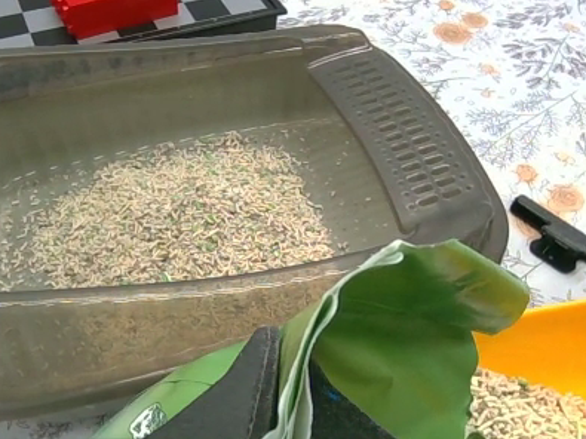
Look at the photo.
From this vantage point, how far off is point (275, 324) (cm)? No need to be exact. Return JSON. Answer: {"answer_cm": 29}
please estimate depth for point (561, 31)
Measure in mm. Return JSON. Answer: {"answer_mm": 651}
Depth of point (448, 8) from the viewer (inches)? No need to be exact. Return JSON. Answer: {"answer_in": 26}
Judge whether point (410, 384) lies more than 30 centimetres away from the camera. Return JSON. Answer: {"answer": false}
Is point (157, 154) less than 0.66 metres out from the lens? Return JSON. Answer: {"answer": true}
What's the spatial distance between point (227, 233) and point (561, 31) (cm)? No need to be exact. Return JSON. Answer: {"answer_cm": 47}
